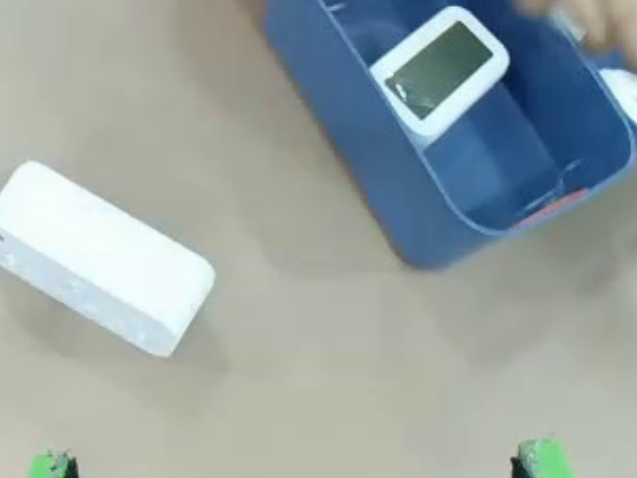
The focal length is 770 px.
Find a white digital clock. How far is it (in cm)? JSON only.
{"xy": [443, 66], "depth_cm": 56.8}
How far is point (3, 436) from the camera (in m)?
0.43
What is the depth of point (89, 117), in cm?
52.5
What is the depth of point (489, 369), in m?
0.56
